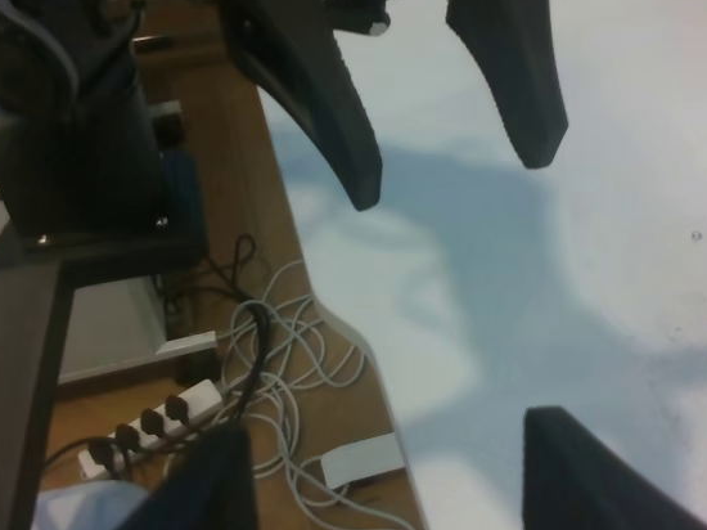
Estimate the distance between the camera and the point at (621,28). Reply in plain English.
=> Roughly 71.3 centimetres from the viewpoint.
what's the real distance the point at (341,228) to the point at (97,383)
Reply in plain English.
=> roughly 102.5 centimetres
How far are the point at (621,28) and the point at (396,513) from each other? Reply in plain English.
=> About 80.9 centimetres apart.
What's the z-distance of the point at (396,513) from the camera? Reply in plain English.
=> About 122.7 centimetres.
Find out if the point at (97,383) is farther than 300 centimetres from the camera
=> No
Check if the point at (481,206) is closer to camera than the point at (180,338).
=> Yes
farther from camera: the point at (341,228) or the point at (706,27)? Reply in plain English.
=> My answer is the point at (706,27).
